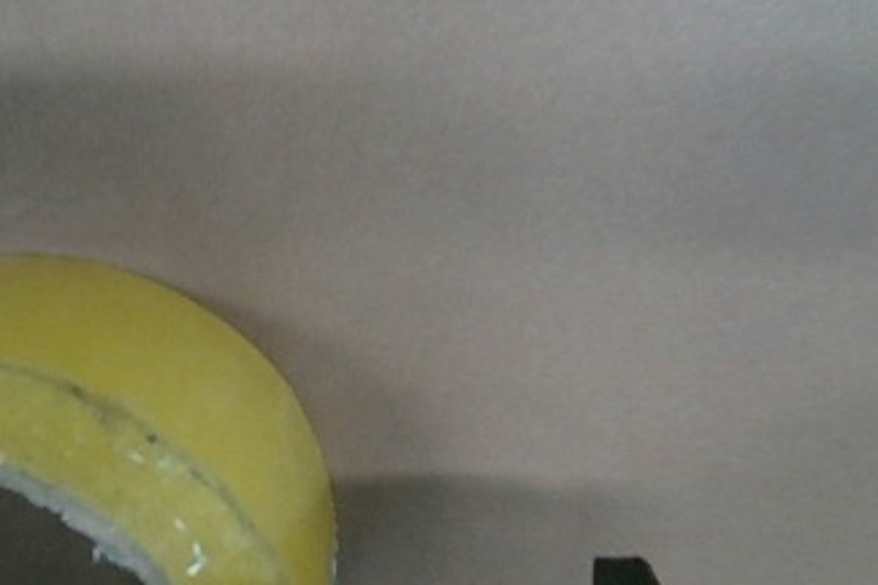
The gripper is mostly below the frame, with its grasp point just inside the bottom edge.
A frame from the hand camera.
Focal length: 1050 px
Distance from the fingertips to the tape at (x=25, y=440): 5.7 cm.
